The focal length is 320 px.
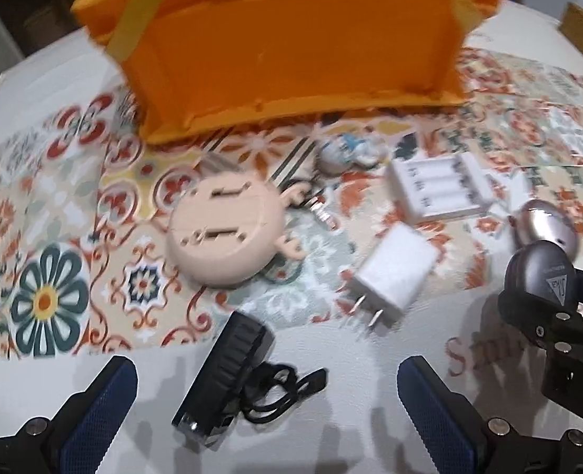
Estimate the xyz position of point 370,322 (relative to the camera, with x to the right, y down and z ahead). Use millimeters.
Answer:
(44, 47, 171)

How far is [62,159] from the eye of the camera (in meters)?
0.26

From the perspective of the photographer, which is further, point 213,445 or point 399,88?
point 399,88

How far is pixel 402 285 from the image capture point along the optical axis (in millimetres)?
169

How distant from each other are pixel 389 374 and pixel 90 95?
411mm

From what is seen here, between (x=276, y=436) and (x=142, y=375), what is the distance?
9.0 centimetres

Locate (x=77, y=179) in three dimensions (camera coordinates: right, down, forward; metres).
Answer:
(-0.192, -0.057, 0.245)

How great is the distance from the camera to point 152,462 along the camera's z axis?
147 mm

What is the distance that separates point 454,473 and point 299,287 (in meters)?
0.14

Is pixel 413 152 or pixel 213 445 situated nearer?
pixel 213 445

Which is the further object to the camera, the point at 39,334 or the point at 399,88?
the point at 399,88

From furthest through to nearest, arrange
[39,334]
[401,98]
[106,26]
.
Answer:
1. [401,98]
2. [39,334]
3. [106,26]

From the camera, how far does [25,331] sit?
18.3 centimetres

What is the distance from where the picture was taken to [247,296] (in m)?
0.19

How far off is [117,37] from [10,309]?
22.9cm

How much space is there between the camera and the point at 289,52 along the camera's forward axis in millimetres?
202

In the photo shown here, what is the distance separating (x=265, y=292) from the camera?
19.4 cm

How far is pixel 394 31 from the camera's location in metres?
0.19

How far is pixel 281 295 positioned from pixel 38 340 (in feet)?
0.62

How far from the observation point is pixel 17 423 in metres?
0.15

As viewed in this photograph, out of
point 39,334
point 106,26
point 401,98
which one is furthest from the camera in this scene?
point 401,98

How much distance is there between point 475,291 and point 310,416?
133mm

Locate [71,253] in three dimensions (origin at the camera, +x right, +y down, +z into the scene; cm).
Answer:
(-17.1, 0.9, 21.1)
